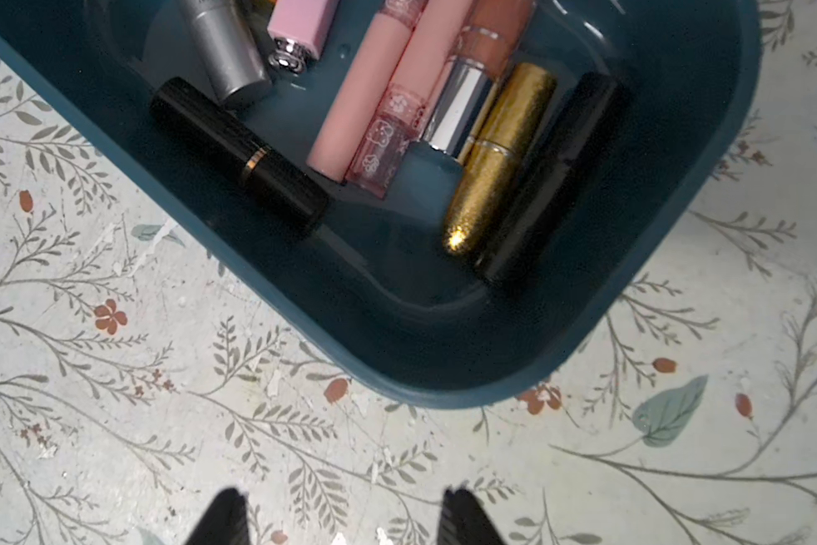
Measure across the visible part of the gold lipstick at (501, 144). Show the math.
Real size ≈ 7.4 cm
Edge pixels: (453, 254), (536, 66)
Size in pixels = √((536 − 453)² + (254 − 66)²) = 206 px
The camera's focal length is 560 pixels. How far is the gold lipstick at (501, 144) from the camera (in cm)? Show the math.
Distance = focal length × real size / size in pixels = 560 × 7.4 / 206 = 20.1 cm
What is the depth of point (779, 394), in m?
0.215
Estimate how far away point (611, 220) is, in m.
0.191
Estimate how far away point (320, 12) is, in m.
0.220
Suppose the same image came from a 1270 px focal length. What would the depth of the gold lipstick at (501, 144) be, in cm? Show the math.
Distance = focal length × real size / size in pixels = 1270 × 7.4 / 206 = 45.6 cm
